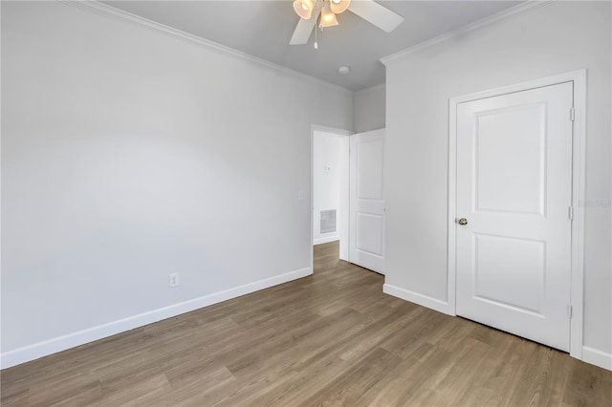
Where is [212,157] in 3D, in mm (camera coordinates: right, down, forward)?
(-974, -485, 2910)

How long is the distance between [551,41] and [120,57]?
135 inches

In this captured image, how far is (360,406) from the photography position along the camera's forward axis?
1.61m

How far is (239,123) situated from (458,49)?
90.2 inches

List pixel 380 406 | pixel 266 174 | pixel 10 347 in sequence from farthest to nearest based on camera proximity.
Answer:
pixel 266 174 > pixel 10 347 > pixel 380 406

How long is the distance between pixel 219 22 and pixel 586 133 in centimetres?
303

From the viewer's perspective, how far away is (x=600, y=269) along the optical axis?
196 centimetres

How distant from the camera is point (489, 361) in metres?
2.01

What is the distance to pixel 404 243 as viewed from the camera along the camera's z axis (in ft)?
10.1

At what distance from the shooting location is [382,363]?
199cm

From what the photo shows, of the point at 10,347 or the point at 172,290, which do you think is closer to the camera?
the point at 10,347

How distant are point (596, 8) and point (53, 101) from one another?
3.95m

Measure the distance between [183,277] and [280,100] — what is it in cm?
231

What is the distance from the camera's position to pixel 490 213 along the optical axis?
2.45 metres

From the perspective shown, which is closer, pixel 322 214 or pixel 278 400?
pixel 278 400

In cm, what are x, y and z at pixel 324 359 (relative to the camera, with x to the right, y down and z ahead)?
(14, 115, 204)

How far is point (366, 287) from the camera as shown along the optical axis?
3449 mm

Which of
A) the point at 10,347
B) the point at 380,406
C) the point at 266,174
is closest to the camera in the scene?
the point at 380,406

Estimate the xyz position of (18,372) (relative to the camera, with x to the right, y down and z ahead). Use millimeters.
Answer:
(-1980, 1163, 1919)

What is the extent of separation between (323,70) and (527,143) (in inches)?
91.9

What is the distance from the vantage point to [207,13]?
236 centimetres

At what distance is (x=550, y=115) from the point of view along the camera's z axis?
2121 mm

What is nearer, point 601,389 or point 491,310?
point 601,389
